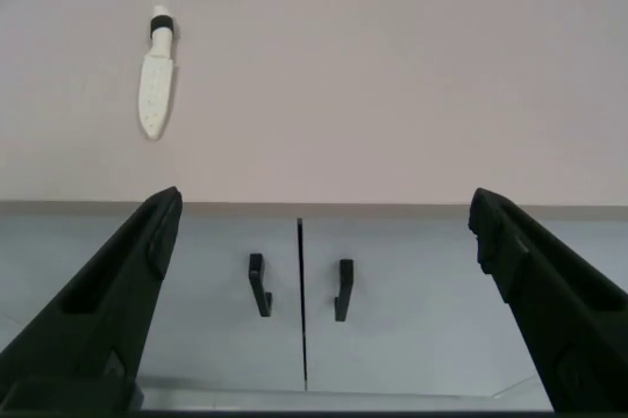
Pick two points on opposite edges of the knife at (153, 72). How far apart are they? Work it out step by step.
True span: about 3.1 cm
Endpoints: (141, 71), (174, 74)
Span in the image = sqrt((174 - 141)^2 + (74 - 71)^2) = 33 px
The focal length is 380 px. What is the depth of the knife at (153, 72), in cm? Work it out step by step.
Depth = focal length * true span / span in the image = 380 * 3.1 / 33 = 35.7 cm
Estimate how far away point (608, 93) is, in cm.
33.0
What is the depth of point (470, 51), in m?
0.365
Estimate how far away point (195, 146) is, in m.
0.297
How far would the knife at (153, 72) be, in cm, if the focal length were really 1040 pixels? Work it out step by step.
Depth = focal length * true span / span in the image = 1040 * 3.1 / 33 = 97.7 cm
